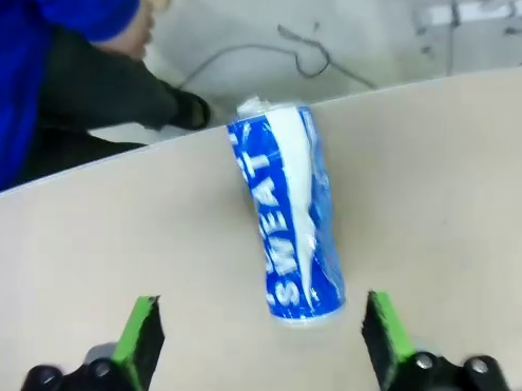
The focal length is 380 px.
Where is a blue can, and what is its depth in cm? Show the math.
Position in the image: (274, 141)
Opposite edges: (268, 110), (315, 318)
Size in the image = sqrt((315 - 268)**2 + (318 - 110)**2) = 213 px
Actual size ~ 12.6 cm
Depth = focal length * actual size / size in the image = 380 * 12.6 / 213 = 22.5 cm
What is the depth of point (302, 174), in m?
0.21
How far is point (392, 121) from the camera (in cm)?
24.7
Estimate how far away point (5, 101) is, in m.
0.32
